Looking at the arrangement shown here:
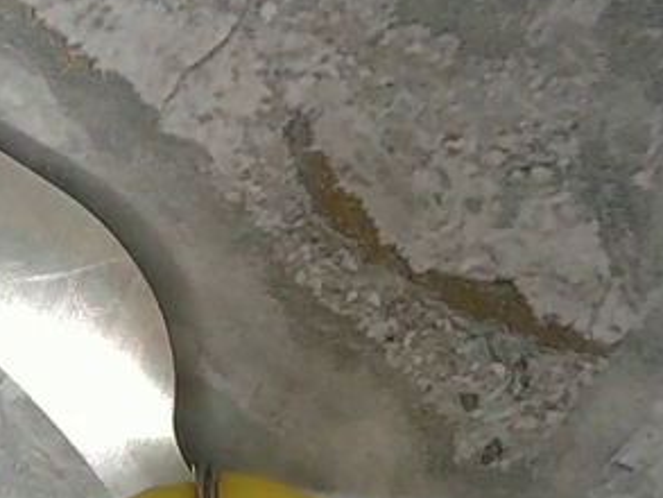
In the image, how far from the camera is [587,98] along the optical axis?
0.086 meters

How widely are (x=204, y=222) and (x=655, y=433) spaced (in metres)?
0.052

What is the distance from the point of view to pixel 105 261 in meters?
0.093

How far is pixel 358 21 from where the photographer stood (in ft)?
0.277

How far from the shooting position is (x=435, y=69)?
0.086m

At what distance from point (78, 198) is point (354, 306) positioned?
3.2 cm

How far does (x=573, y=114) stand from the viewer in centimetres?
8.7

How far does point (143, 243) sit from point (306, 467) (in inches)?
1.26

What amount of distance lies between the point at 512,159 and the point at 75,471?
6.2 cm

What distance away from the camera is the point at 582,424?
0.326ft

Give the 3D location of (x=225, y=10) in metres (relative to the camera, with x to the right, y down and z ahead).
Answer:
(-0.010, -0.023, 0.084)

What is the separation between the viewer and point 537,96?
0.086 m

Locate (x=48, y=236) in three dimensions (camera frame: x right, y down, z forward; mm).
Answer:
(-30, -1, 92)

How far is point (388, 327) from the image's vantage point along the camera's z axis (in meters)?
0.096

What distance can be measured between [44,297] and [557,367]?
0.055 metres

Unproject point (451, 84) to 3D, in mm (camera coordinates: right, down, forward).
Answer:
(11, -16, 86)

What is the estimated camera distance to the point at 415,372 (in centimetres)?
9.8

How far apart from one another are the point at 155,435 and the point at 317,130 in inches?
1.57
